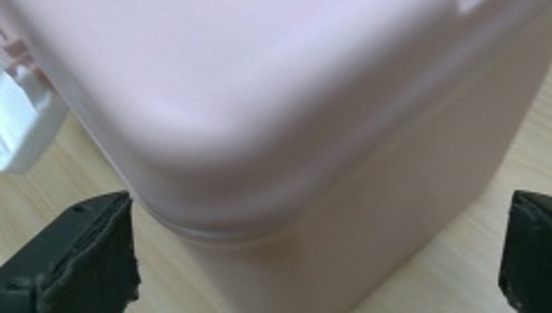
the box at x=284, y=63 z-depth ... 99 mm
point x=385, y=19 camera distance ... 105 mm
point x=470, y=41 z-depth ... 122 mm
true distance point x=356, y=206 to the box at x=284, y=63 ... 56 mm
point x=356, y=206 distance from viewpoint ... 139 mm
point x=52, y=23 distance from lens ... 118 mm
